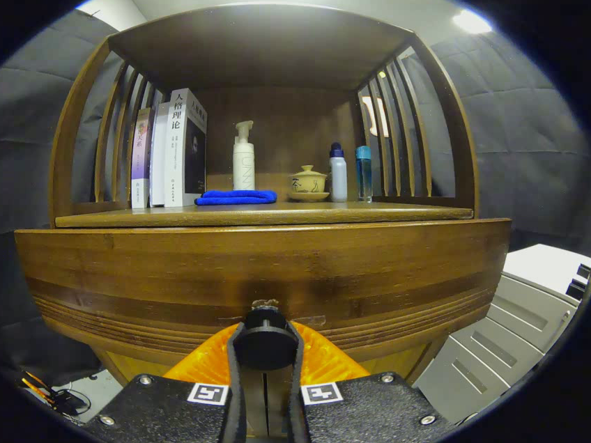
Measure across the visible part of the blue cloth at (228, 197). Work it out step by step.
Real size ≈ 14.0 cm
Edges: (198, 197), (276, 197)
Size in the image = 276 - 198 = 78 px
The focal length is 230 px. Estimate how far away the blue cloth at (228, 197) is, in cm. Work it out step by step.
Depth = focal length × real size / size in the image = 230 × 14.0 / 78 = 41.3 cm
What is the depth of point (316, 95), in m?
0.496
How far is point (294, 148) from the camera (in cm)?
52.5
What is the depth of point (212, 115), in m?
0.506
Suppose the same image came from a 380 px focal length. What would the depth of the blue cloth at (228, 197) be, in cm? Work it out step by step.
Depth = focal length × real size / size in the image = 380 × 14.0 / 78 = 68.2 cm
